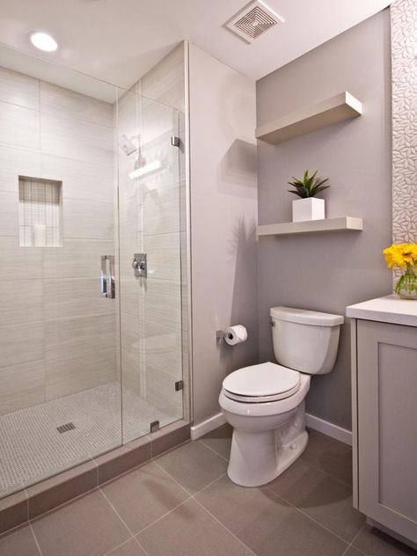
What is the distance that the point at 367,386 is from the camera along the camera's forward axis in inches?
47.1

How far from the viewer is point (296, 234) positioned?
2.03 meters

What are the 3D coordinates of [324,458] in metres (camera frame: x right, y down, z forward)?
(0.64, 0.99, 1.73)

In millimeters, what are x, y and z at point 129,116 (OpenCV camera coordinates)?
(-472, -967, 1881)

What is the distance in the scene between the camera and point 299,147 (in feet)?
6.69

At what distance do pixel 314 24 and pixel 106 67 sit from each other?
1314 millimetres

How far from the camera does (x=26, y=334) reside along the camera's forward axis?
1.84 metres

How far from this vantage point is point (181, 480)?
1.57 metres

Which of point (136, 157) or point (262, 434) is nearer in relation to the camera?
point (262, 434)

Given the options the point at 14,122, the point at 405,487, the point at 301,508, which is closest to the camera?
the point at 405,487

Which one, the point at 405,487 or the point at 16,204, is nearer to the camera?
the point at 405,487

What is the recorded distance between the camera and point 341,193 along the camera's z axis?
184 cm

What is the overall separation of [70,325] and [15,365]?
41cm

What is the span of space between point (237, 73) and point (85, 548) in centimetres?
271

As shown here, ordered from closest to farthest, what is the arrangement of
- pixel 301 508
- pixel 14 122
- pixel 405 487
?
pixel 405 487
pixel 301 508
pixel 14 122

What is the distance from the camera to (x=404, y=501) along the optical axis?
44.4 inches

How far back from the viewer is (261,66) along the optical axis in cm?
211

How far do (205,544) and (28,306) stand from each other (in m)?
1.49

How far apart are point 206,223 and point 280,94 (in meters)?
1.04

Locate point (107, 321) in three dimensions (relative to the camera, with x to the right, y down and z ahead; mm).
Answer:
(-598, 259, 1865)

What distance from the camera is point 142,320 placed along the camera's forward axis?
6.42ft

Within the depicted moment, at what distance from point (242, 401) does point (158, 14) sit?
2.01 metres

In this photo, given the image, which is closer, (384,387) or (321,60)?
(384,387)
